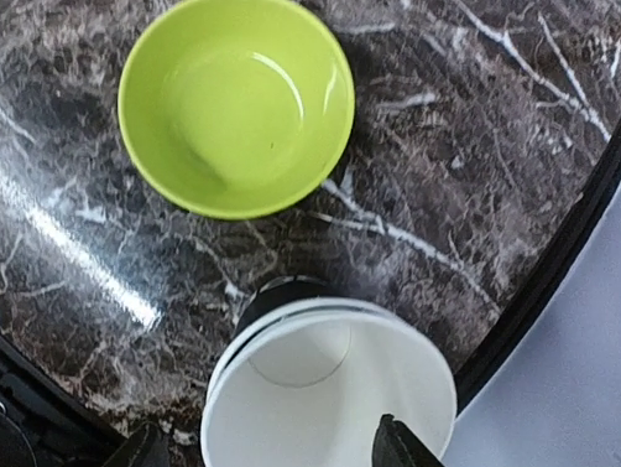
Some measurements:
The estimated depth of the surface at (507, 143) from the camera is 0.271 metres.
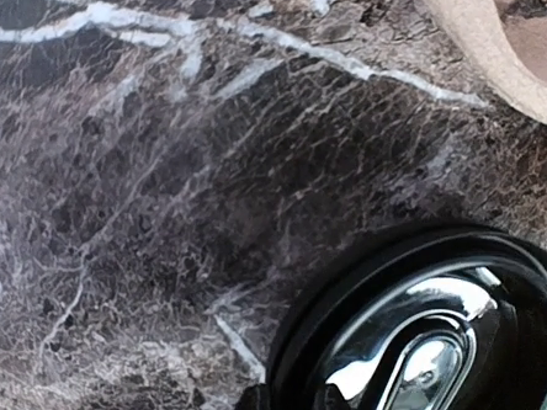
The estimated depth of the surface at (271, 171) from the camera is 0.119 metres.
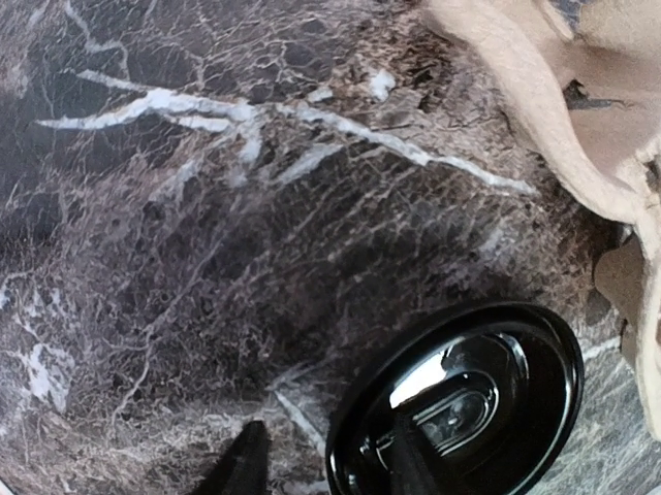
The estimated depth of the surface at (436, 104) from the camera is 0.096 metres.
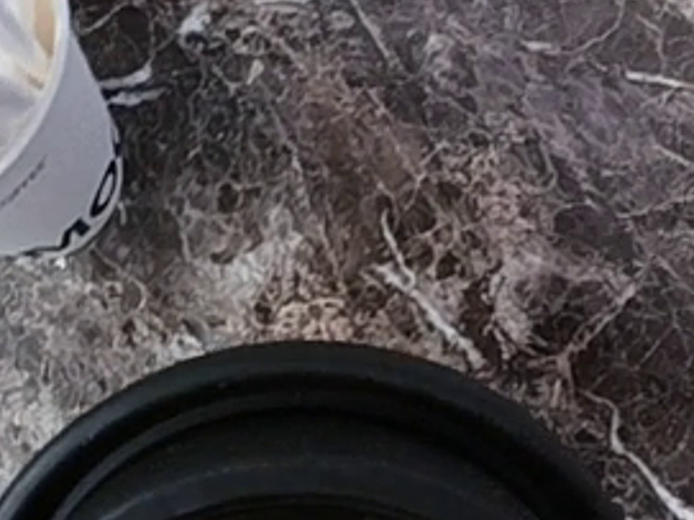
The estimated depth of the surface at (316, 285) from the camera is 0.293 metres.
